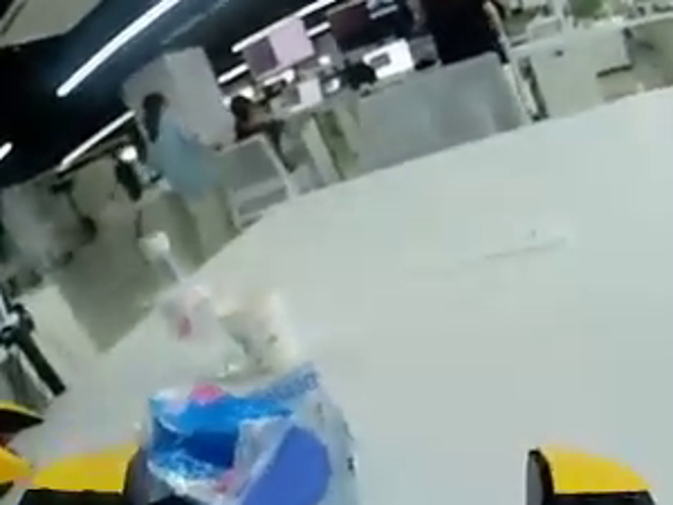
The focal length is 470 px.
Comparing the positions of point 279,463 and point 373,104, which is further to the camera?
point 373,104

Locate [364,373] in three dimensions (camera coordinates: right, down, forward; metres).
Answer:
(0.026, 0.111, 0.425)

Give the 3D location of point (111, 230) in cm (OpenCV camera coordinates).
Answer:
(-259.4, -24.9, 503.4)

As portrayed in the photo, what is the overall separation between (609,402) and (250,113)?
3.313 metres

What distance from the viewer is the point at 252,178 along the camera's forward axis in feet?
9.892

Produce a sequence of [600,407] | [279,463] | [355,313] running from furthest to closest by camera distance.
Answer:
[355,313] → [279,463] → [600,407]

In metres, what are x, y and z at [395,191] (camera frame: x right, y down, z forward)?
(0.118, -0.120, 0.933)

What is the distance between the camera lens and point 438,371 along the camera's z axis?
382 millimetres

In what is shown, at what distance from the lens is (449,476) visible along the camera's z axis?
0.903 ft

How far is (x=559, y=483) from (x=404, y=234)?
0.623 metres

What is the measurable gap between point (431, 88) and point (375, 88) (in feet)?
4.705

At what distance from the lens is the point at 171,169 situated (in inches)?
143.90

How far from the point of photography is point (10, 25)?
249.0 cm

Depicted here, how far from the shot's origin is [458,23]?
8.012 ft

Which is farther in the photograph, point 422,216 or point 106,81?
point 106,81

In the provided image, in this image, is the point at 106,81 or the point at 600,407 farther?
the point at 106,81

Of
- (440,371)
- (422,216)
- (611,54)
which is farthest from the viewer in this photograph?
(611,54)

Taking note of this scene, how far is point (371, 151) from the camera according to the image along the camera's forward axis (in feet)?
4.439

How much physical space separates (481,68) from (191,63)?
4.994 m

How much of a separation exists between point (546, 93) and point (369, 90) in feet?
3.940

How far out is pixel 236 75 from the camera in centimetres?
540.0

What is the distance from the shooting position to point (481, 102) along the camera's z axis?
1203 mm

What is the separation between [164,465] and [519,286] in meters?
0.366
